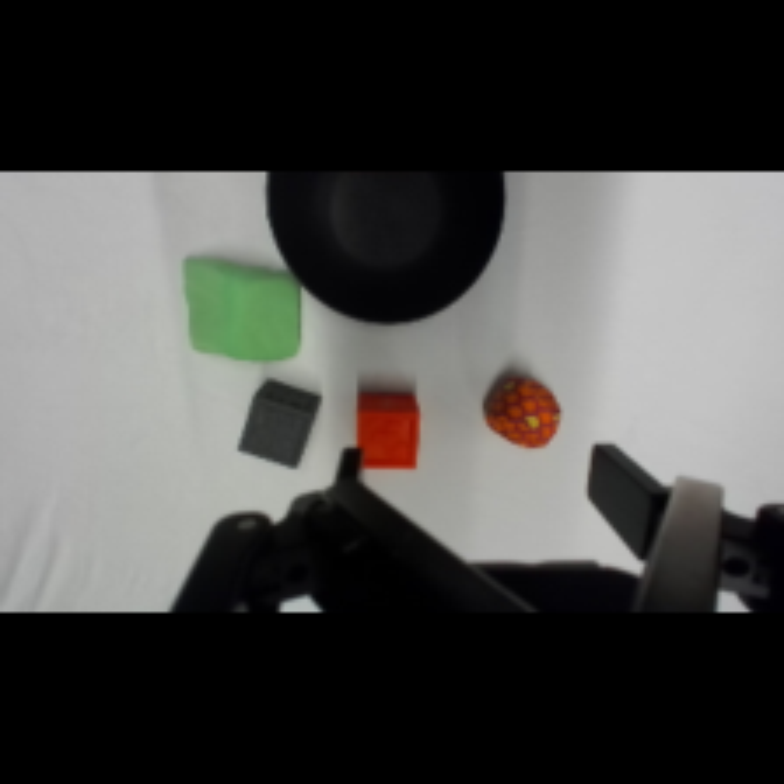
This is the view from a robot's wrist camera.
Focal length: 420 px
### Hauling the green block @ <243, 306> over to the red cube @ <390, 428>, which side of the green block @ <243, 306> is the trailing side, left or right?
Left

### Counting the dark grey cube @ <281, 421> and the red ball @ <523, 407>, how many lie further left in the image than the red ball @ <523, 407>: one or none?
One

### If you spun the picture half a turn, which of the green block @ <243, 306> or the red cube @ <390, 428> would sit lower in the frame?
The green block

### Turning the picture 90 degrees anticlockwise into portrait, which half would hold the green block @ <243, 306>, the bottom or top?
Bottom

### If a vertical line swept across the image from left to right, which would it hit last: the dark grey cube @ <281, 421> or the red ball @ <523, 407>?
The red ball

